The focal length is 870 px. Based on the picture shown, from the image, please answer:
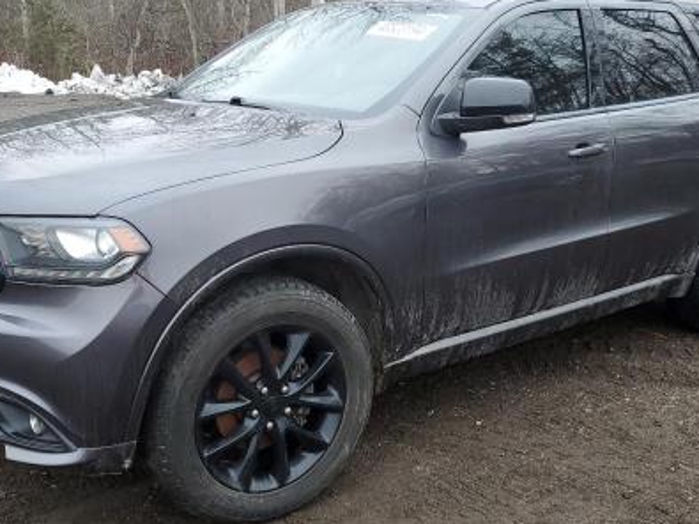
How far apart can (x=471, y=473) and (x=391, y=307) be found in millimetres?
736

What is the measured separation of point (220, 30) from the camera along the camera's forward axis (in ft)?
107

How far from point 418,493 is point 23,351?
4.92ft

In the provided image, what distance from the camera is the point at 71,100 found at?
2057cm

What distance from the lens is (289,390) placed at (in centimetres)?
290

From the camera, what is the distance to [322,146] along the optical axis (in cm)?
297

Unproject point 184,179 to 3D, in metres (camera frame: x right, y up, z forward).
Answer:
(-0.51, 0.25, 2.64)

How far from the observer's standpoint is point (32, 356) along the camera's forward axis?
2436 mm

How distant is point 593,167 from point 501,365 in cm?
115

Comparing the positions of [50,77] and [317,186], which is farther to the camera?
[50,77]

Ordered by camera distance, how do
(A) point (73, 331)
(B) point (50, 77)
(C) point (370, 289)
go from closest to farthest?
(A) point (73, 331)
(C) point (370, 289)
(B) point (50, 77)

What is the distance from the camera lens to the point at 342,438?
3046 millimetres

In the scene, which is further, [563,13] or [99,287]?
[563,13]

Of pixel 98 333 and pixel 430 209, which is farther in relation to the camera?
pixel 430 209

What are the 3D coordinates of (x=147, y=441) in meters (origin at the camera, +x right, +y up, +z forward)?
(-0.62, -0.55, 2.65)

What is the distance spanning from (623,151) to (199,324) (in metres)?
2.20

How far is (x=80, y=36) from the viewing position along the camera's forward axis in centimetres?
2846

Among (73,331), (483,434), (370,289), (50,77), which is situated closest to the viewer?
(73,331)

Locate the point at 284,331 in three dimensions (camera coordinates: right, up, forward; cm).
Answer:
(-22, -23, 286)

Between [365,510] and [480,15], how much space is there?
1.99m

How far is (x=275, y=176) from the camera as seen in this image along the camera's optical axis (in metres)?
2.78

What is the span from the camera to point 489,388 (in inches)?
161

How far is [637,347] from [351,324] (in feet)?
7.50
